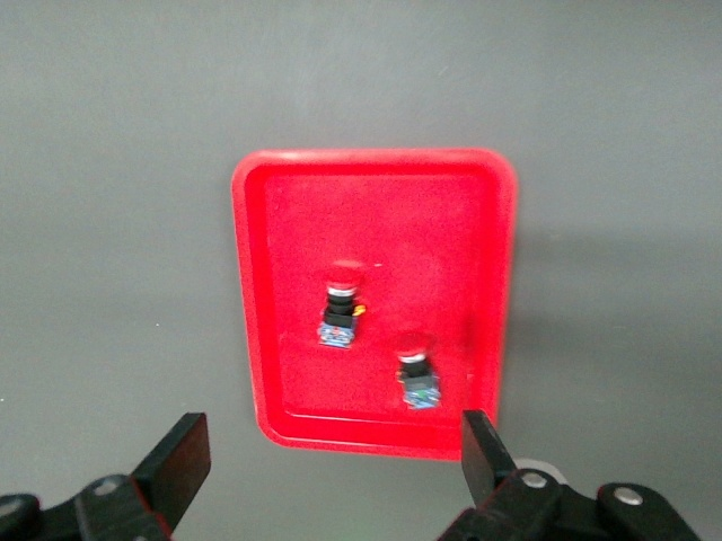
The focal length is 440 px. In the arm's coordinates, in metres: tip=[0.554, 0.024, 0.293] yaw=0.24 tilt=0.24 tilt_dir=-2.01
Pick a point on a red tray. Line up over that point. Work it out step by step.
Red tray: pixel (262, 339)
Spot straight below the gripper: (398, 257)
Offset right in the image: about -0.148 m
Offset up in the image: about -0.092 m
Image right, in the arm's axes = (cos(yaw), sin(yaw)) = (cos(0.24), sin(0.24)) = (0.971, 0.238)
Image up, in the arm's axes = (-sin(yaw), cos(yaw)) = (-0.238, 0.971)
Move = offset right * image right + offset up * image up = -0.148 * (0.971, 0.238) + (-0.092) * (-0.238, 0.971) = (-0.122, -0.125) m
New position = tip + move = (0.554, 0.024) + (-0.122, -0.125) = (0.432, -0.101) m
Distance to move = sqrt((-0.122)^2 + (-0.125)^2) = 0.175 m
Already lined up (within 0.02 m)? 0.175 >= 0.02, so no
